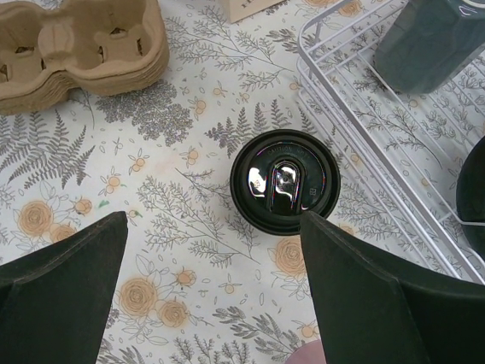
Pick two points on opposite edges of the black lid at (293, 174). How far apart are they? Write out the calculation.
Real size ≈ 8.7 cm
Edges: (238, 208), (330, 153)
Size in the image = √((330 − 238)² + (208 − 153)²) = 107 px
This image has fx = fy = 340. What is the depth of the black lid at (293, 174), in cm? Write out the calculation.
Distance = focal length × real size / size in the image = 340 × 8.7 / 107 = 27.6 cm
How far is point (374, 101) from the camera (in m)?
0.378
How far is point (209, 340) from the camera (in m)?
0.344
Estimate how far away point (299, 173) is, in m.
0.265
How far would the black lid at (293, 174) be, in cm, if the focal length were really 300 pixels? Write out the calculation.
Distance = focal length × real size / size in the image = 300 × 8.7 / 107 = 24.4 cm
